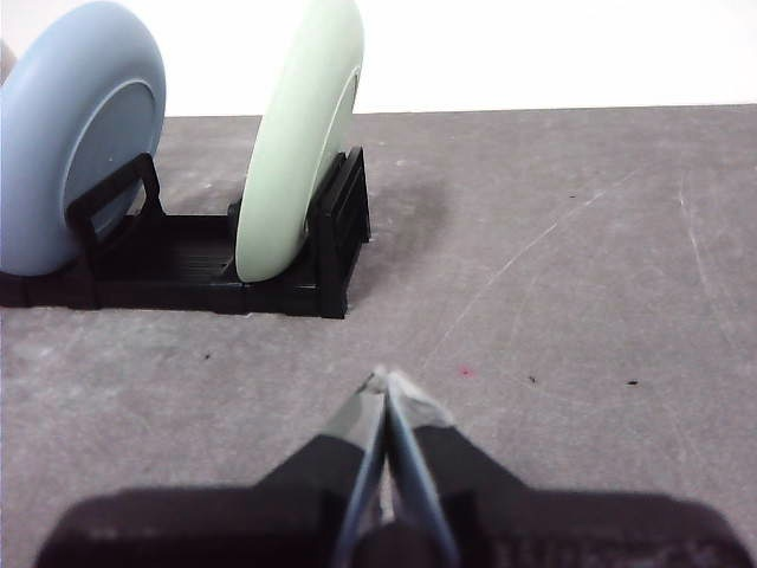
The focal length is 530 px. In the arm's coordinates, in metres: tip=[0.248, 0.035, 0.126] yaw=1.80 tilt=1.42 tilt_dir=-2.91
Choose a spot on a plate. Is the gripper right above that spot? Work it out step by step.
Plate: pixel (85, 91)
Spot straight below the gripper: (391, 552)
Error right in the image ≈ -0.174 m
Error up in the image ≈ 0.223 m
Image right, in the arm's axes = (cos(yaw), sin(yaw)) = (cos(1.80), sin(1.80)) = (-0.227, 0.974)
Image up, in the arm's axes = (-sin(yaw), cos(yaw)) = (-0.974, -0.227)
Move = error right × image right + error up × image up = -0.174 × (-0.227, 0.974) + 0.223 × (-0.974, -0.227) = (-0.178, -0.220) m
New position = tip + move = (0.248, 0.035) + (-0.178, -0.220) = (0.070, -0.185) m
Length of the move = √((-0.178)² + (-0.220)²) = 0.283 m
Lined up (within 0.02 m)? 0.283 ≥ 0.02, so no
